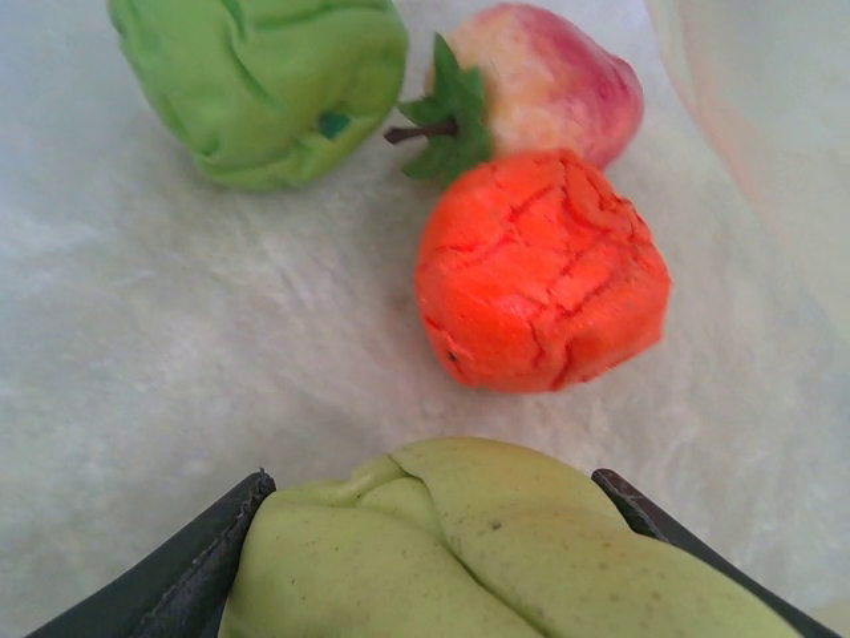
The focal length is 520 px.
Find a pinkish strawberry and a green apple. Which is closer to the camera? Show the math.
Pinkish strawberry: at (545, 80), depth ≈ 13.6 cm
Green apple: at (267, 80), depth ≈ 11.5 cm
Depths: 11.5 < 13.6
Closer to the camera: green apple
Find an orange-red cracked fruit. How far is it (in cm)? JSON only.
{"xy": [538, 273], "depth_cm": 10.8}
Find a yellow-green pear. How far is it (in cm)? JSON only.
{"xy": [492, 560], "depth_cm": 6.2}
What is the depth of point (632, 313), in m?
0.111
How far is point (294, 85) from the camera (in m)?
0.119
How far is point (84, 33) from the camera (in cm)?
16.8
